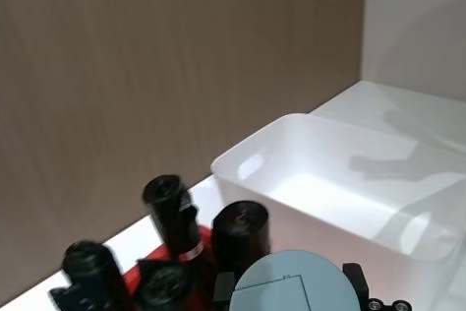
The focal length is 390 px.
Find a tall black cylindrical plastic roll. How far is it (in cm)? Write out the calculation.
Pixel: (241, 242)
Endpoints: (212, 240), (268, 240)
Span in pixels = 268 - 212 = 56 px
Actual span: about 4.8 cm
Depth = focal length * actual span / span in pixels = 390 * 4.8 / 56 = 33.4 cm
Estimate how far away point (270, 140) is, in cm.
58.3
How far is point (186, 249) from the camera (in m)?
0.390
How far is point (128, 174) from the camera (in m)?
0.553
